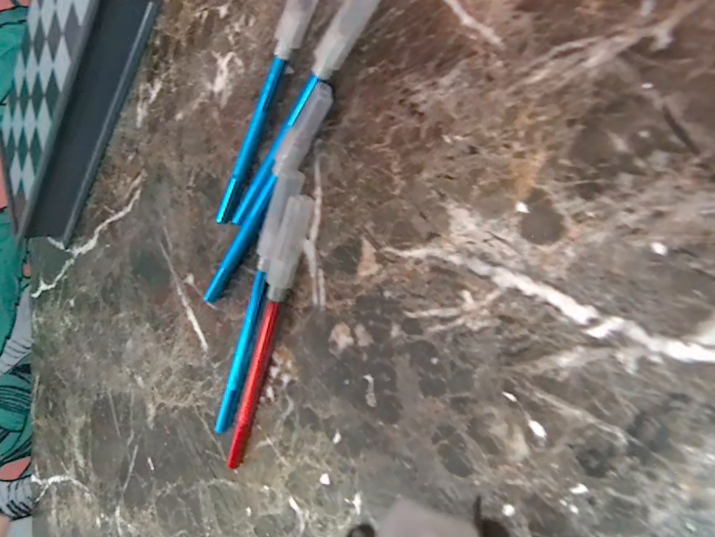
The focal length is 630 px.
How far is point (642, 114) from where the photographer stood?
16.4cm

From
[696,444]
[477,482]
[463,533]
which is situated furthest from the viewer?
[477,482]

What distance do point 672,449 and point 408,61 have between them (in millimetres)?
152

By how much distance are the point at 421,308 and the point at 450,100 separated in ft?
0.237

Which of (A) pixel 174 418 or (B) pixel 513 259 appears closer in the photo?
(B) pixel 513 259

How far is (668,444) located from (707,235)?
0.053m

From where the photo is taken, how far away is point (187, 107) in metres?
0.382

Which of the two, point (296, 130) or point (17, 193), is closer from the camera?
point (296, 130)

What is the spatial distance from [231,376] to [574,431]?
0.193m

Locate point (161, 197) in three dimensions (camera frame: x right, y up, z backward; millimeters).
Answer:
(-124, 45, -415)

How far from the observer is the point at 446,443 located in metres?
0.230

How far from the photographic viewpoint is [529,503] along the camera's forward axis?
203mm

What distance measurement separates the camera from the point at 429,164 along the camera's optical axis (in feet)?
0.753

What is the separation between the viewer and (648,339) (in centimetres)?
16.8

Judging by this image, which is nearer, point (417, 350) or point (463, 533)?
point (463, 533)

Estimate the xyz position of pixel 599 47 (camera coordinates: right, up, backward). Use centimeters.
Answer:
(7.2, 6.1, -17.3)

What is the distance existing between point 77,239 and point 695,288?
0.507m

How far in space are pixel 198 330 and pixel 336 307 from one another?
0.133 metres

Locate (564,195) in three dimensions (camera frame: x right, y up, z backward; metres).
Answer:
(0.064, 0.021, -0.186)

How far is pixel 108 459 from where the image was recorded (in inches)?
19.57

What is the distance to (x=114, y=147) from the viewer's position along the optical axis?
0.479 m

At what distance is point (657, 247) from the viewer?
164mm

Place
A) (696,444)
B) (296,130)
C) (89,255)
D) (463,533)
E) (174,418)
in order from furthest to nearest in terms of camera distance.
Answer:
1. (89,255)
2. (174,418)
3. (296,130)
4. (696,444)
5. (463,533)
